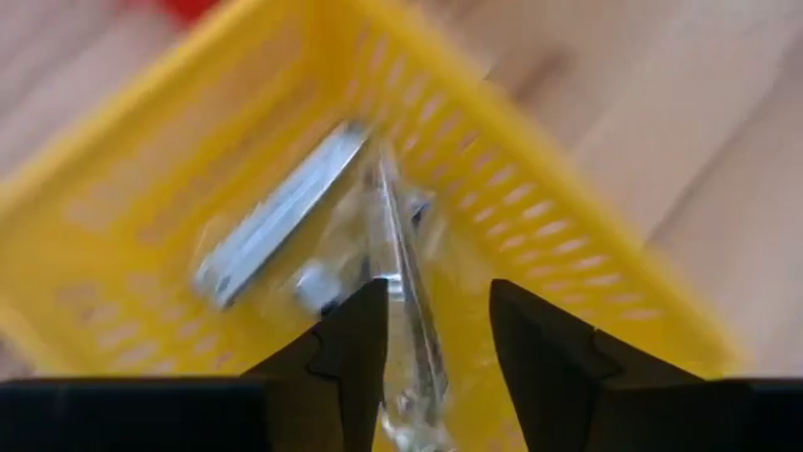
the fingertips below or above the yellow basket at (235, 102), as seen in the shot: below
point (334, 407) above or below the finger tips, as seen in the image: below
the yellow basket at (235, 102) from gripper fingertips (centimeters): 8.5
